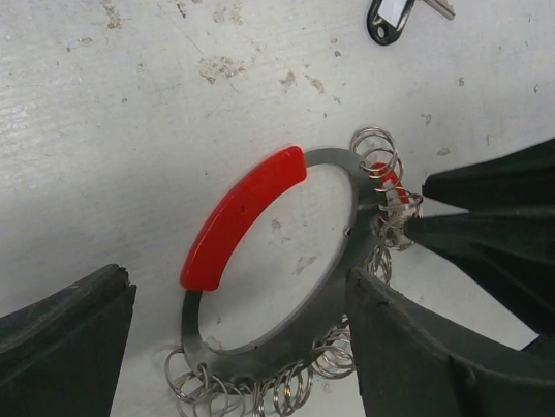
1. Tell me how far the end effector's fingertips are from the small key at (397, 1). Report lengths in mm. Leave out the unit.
179
